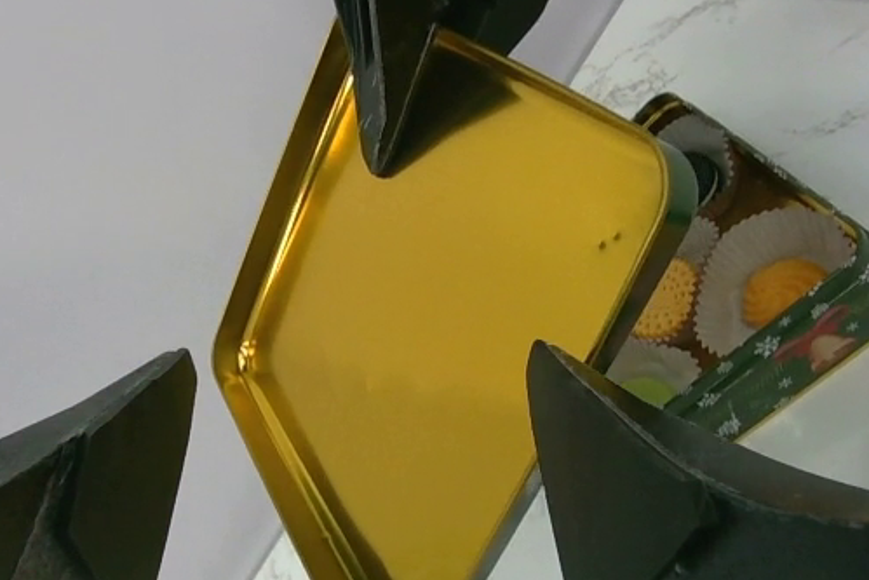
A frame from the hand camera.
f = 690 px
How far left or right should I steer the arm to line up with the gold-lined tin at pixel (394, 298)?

1.1 centimeters to the right

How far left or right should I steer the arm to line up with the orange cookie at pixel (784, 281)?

20.0 centimeters to the right

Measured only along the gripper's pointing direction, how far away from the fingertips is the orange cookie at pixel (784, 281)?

12.3 centimeters

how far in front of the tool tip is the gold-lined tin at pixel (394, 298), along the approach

6.6 centimeters

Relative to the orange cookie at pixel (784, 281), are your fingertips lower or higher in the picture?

lower

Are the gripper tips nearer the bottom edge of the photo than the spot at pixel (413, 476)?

no

